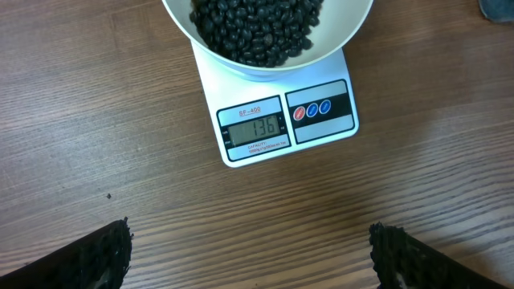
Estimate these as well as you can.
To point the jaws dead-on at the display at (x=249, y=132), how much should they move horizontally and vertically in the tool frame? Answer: left: 0.009 metres; down: 0.035 metres
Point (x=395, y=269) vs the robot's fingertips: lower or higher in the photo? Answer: lower
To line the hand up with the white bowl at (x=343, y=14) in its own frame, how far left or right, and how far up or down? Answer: right: 0.073 metres; up: 0.075 metres
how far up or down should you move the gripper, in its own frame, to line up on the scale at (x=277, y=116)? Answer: down: 0.021 metres
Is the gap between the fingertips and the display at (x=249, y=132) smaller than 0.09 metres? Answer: no
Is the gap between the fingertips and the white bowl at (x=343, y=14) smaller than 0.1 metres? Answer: no
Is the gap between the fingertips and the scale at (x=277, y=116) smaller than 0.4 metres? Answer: yes
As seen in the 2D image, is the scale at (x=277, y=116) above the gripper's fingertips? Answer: yes
